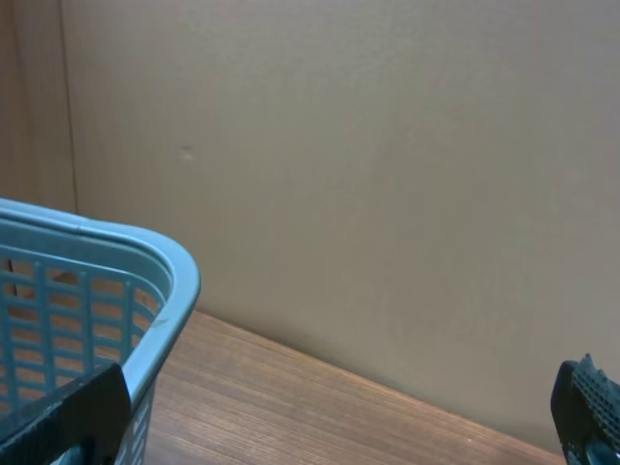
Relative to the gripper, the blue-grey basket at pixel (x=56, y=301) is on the left.
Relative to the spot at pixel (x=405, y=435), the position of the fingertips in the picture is higher.
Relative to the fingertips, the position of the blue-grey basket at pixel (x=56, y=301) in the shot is higher.
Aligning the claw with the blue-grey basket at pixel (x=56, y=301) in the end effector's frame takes 23.6 cm to the left and 12.8 cm down.
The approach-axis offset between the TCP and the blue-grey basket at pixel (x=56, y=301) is 21.5 cm.
